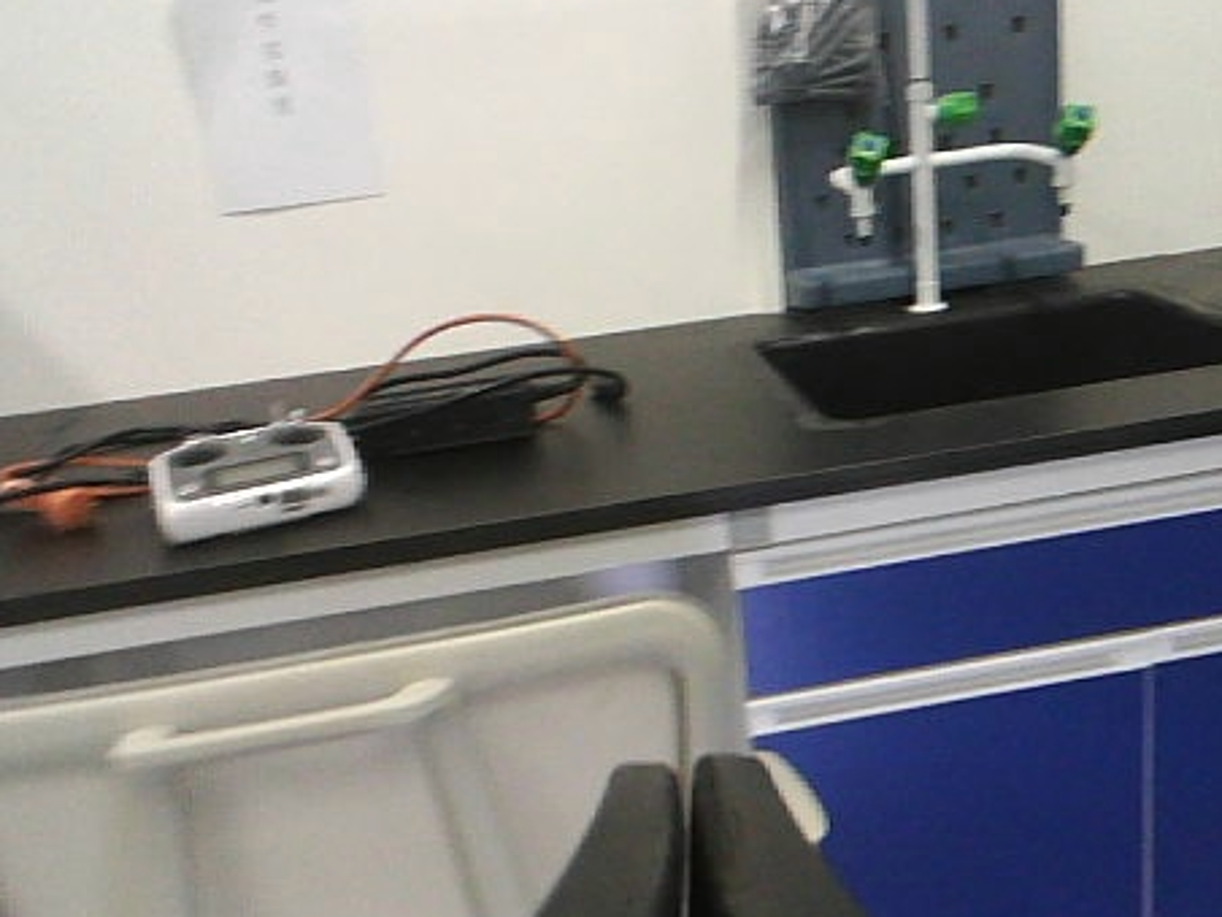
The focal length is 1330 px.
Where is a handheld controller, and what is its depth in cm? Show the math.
Pixel: (255, 477)
Edges: (149, 500), (361, 456)
Apparent span = √((361 - 149)² + (500 - 456)²) = 217 px
Actual span ≈ 17.5 cm
Depth = focal length × actual span / apparent span = 1330 × 17.5 / 217 = 107.3 cm
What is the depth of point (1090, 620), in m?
1.236
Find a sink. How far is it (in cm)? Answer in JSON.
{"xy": [1023, 353], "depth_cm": 164.2}
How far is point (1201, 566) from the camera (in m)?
1.238
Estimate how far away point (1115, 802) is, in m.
1.305
